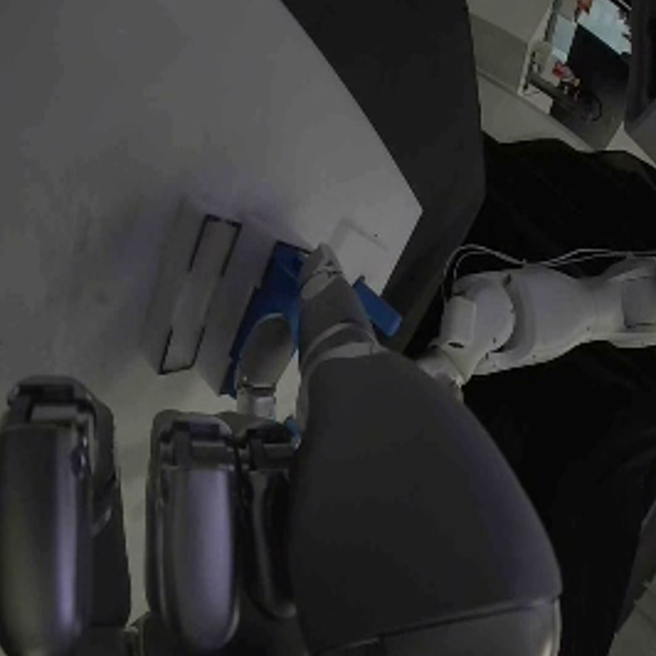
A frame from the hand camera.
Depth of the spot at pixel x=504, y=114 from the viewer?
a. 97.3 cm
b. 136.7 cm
b
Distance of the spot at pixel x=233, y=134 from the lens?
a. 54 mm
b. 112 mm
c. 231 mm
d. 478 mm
b
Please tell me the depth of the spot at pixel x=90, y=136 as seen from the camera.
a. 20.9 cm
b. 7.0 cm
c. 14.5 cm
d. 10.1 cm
b
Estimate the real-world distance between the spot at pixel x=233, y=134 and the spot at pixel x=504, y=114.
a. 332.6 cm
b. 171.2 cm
b
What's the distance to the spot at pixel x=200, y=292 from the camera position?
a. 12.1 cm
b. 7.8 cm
a
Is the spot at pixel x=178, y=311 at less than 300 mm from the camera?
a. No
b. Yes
b
